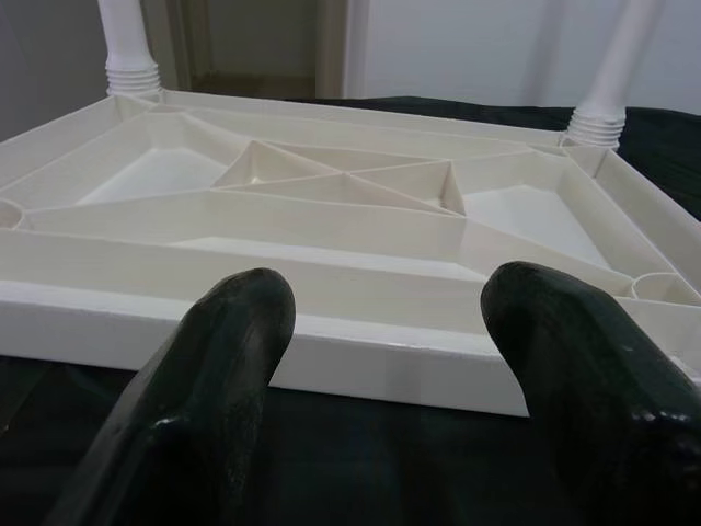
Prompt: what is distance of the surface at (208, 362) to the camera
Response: 63 millimetres

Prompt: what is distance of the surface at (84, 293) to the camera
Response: 184 millimetres

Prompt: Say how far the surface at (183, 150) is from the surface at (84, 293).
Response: 201 millimetres

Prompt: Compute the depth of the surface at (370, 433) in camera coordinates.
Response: 177 millimetres

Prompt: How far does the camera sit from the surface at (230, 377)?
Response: 64 millimetres

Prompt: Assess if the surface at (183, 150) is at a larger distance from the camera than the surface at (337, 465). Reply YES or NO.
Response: YES

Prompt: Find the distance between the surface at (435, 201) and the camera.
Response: 311 millimetres

